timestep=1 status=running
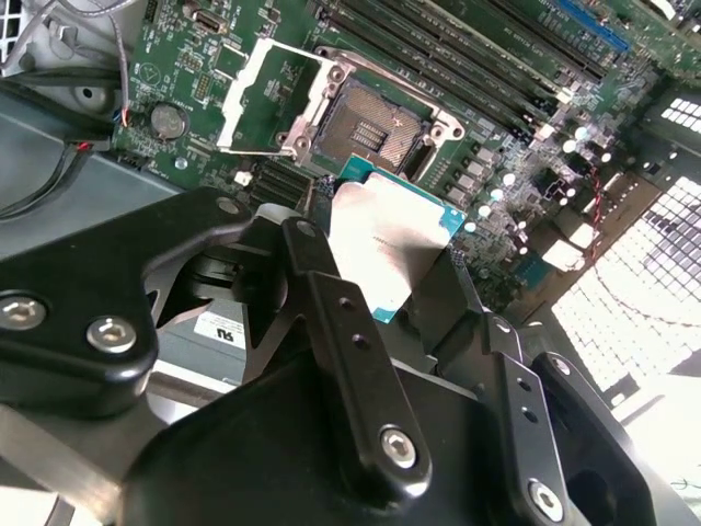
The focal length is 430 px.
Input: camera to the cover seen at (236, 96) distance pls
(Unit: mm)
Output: About 207mm
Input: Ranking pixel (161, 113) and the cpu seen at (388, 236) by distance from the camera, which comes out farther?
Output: Pixel (161, 113)
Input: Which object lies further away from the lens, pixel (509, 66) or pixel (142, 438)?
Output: Pixel (509, 66)
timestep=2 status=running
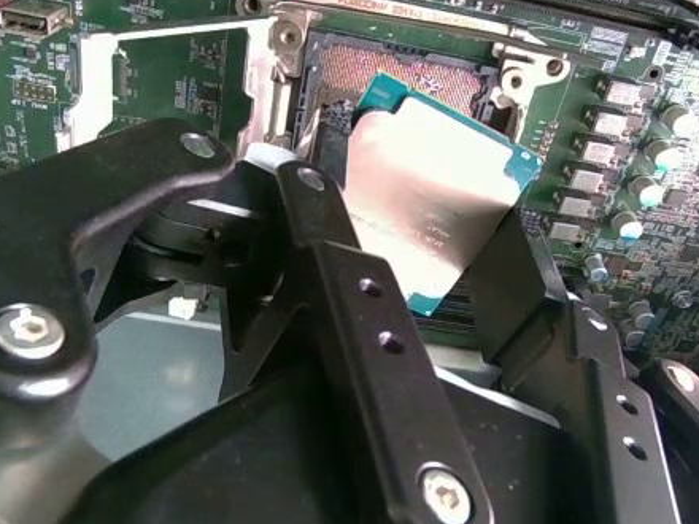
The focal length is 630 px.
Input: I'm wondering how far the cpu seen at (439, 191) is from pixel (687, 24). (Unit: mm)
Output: About 98mm
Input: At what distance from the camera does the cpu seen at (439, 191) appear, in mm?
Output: About 146mm
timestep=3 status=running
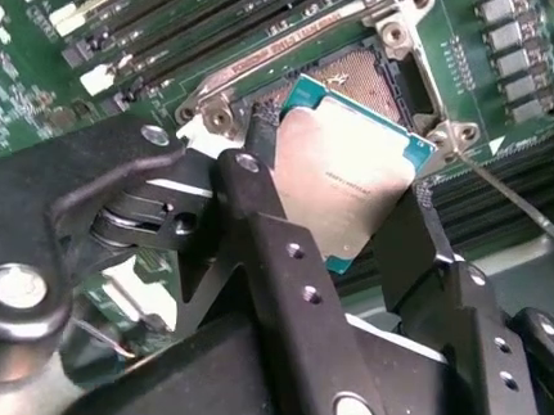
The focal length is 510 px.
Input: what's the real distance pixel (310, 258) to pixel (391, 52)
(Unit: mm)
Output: About 118mm
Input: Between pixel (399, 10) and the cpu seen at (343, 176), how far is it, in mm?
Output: About 67mm
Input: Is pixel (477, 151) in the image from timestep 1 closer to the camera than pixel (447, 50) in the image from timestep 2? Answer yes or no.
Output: No
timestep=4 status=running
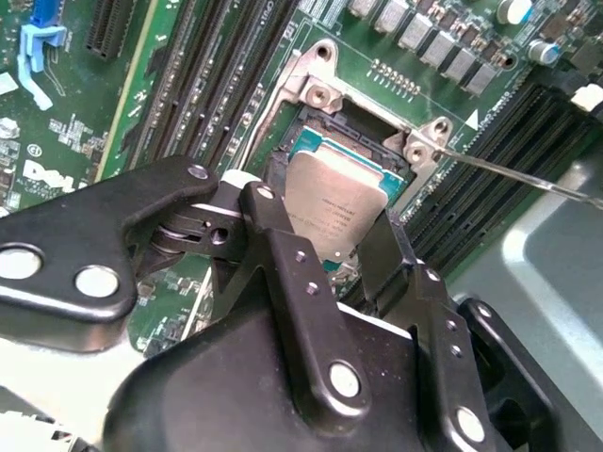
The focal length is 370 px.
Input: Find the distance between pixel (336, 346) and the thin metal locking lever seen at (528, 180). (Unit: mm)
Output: About 85mm
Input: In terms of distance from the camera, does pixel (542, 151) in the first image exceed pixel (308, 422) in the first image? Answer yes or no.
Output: Yes
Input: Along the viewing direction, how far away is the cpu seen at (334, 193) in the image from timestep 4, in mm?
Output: About 145mm
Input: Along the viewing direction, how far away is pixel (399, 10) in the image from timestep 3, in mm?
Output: About 171mm
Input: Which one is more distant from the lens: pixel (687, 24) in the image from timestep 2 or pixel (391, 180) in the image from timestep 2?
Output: Pixel (687, 24) in the image from timestep 2
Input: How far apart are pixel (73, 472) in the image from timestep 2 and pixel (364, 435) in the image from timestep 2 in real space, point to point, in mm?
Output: About 29mm
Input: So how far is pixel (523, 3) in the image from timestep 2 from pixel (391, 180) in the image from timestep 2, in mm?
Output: About 78mm
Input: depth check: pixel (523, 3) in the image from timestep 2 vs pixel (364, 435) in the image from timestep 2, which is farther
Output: Pixel (523, 3) in the image from timestep 2
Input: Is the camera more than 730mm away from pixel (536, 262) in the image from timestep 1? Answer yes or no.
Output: No
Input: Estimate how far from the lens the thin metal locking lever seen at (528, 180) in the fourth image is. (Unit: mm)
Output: About 112mm
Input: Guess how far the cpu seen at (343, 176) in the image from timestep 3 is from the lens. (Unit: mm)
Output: About 147mm
